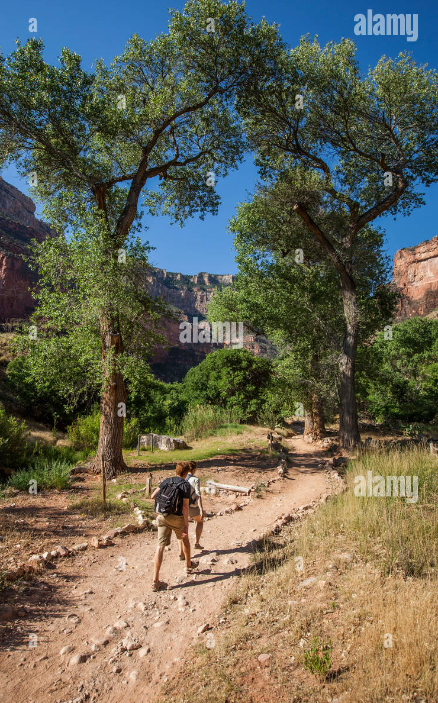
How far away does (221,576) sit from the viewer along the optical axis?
216 inches

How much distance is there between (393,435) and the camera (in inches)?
840

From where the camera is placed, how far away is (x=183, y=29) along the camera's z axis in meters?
12.7

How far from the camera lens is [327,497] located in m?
9.01

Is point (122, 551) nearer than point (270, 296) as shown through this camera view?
Yes

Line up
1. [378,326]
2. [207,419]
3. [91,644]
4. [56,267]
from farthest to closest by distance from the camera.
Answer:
[207,419]
[378,326]
[56,267]
[91,644]

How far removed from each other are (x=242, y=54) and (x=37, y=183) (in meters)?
8.45

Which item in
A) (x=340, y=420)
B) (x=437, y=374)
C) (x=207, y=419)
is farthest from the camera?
(x=437, y=374)

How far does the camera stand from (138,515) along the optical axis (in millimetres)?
7775

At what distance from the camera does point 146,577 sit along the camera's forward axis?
548cm

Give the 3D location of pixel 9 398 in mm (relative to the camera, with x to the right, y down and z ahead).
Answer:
(-11868, 2689, 21576)

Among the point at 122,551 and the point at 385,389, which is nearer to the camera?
the point at 122,551

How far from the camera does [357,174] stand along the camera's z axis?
54.3ft

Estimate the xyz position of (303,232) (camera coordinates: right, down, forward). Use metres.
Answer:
(3.91, -5.49, 18.15)

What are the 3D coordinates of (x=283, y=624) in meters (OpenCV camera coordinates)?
(0.68, 2.87, 3.99)

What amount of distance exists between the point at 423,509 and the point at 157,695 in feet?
15.6

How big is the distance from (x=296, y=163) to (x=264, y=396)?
10783 millimetres

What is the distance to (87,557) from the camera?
605 centimetres

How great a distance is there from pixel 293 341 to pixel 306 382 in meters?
2.01

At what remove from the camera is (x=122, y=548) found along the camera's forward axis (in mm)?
6508

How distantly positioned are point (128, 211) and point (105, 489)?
8.41 metres

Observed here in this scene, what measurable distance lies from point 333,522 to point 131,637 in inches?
144
